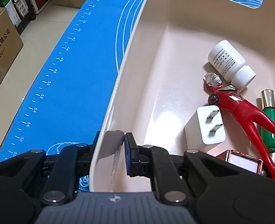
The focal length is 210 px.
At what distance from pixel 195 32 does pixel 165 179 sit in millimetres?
257

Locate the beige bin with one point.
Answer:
(132, 61)

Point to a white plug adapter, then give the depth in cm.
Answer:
(211,125), 16.8 cm

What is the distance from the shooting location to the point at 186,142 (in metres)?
0.211

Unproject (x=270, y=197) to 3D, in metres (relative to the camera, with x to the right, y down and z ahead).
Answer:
(0.044, 0.029, 0.053)

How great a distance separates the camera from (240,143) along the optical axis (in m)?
0.212

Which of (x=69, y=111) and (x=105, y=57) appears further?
(x=105, y=57)

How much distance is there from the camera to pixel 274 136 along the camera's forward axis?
7.45 inches

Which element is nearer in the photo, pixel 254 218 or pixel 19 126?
pixel 254 218

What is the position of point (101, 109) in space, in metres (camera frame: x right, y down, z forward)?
(-0.040, -0.003, 0.227)

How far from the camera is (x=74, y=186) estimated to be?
7.1cm

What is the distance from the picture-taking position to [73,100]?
229 mm

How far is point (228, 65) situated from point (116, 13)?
0.189 meters

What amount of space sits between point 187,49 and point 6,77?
30.64 inches

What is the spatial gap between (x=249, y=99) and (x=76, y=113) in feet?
0.697

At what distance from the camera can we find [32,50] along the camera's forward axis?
79.8 cm

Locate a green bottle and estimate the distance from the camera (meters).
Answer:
(272,142), 0.188 meters

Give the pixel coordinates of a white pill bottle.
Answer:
(230, 64)

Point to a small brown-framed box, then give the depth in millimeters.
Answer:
[244,161], 164 millimeters

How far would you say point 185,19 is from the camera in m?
0.268

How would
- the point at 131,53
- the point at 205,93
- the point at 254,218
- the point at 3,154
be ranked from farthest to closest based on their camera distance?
the point at 205,93 → the point at 3,154 → the point at 131,53 → the point at 254,218

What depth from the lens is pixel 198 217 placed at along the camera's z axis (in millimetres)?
51
